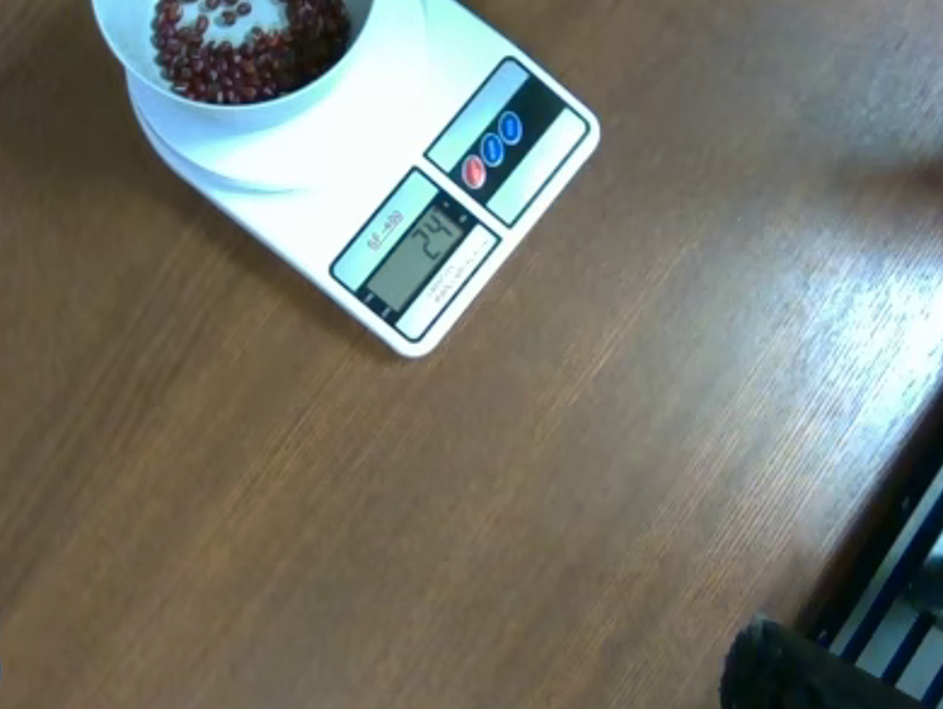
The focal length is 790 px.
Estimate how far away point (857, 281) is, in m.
0.395
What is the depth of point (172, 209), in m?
0.399
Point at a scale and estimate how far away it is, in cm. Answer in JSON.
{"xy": [395, 187], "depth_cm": 37.7}
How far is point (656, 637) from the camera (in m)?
0.374
